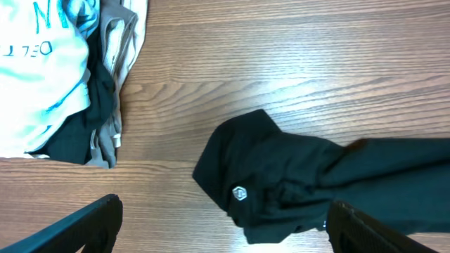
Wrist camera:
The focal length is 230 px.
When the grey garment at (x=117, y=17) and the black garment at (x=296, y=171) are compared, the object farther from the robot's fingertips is the grey garment.
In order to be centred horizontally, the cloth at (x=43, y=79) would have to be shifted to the right.
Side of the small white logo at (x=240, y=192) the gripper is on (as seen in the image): left
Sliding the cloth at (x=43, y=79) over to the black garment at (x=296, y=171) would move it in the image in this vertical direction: down.
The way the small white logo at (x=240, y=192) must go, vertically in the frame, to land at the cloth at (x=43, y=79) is up.
